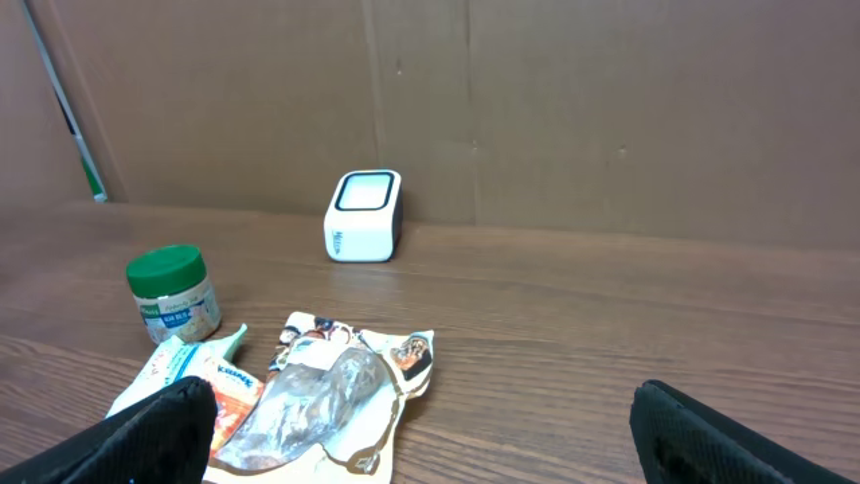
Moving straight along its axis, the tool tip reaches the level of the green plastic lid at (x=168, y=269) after 0.281 m.
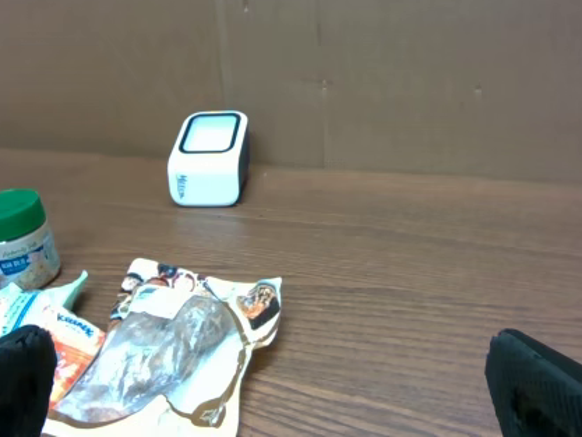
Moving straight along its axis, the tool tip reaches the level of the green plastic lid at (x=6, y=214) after 0.281 m.
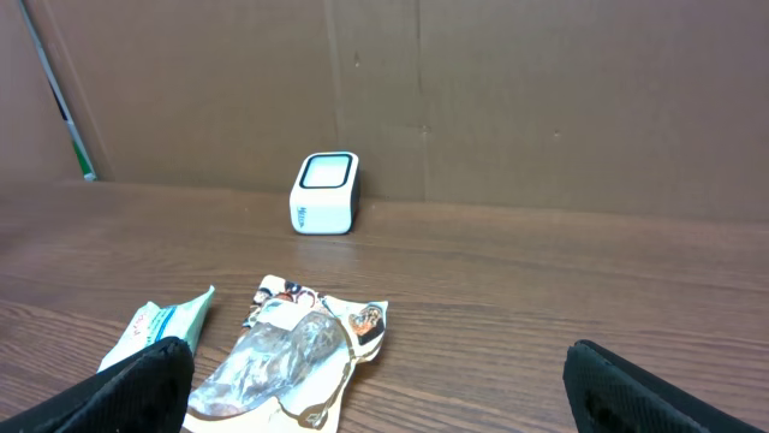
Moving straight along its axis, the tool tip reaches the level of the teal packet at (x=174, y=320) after 0.219 m.
